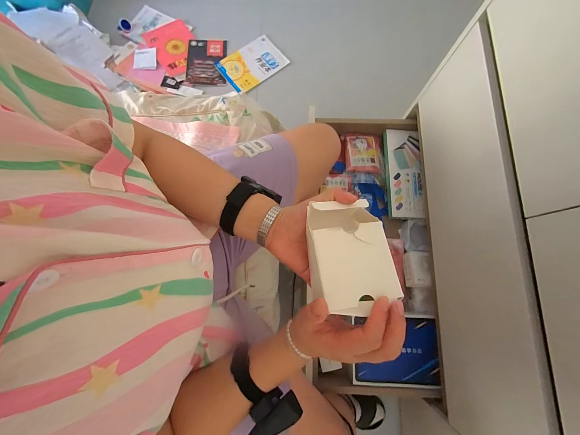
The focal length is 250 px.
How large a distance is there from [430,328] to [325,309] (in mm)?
653

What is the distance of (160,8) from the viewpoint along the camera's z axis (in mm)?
1228

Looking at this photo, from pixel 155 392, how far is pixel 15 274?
11.5cm

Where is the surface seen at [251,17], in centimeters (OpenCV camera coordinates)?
(-20.2, -104.0, 127.5)

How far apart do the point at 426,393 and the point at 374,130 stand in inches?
32.39

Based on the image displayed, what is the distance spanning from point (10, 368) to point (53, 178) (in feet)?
0.391

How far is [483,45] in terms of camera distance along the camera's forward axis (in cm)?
57.7

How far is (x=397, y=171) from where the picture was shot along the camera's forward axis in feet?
2.764

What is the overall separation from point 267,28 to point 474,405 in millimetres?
1695

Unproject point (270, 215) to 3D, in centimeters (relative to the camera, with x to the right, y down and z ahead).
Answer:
(-2.6, -0.2, 32.5)

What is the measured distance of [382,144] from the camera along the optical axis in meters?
0.912

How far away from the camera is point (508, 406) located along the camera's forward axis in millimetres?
520

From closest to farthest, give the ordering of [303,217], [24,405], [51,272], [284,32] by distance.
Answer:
[24,405]
[51,272]
[303,217]
[284,32]

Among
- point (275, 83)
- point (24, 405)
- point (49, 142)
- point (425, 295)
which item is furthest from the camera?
point (275, 83)

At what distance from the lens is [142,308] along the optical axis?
0.188m

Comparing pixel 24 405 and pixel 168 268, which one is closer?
pixel 24 405

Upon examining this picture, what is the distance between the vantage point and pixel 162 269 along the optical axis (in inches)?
7.69

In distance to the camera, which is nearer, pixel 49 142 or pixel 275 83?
pixel 49 142

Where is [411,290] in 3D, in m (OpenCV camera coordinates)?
(0.376, 0.227, 0.759)

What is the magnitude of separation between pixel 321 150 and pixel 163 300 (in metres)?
0.433

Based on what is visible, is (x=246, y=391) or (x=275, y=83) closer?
(x=246, y=391)

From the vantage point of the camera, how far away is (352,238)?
10.81 inches

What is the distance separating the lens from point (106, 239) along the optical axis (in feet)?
0.564
